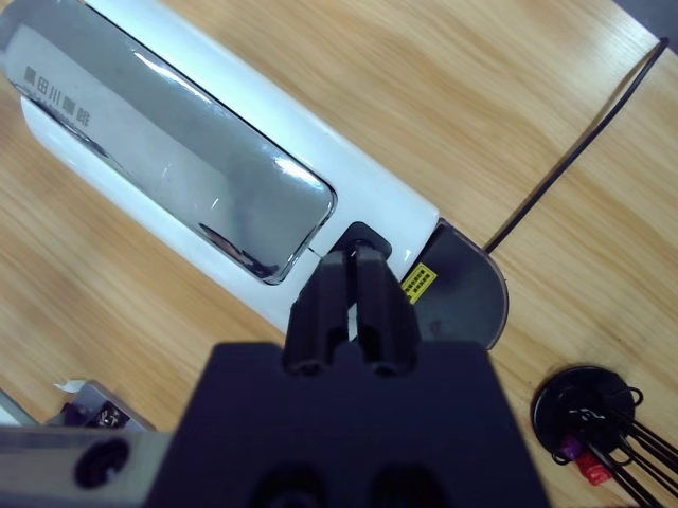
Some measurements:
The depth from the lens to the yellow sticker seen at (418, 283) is 7.1 inches.
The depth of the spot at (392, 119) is 13.1 inches.
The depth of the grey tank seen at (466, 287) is 7.0 inches.
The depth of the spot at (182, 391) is 15.0 inches.
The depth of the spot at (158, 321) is 14.7 inches.
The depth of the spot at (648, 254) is 12.8 inches.
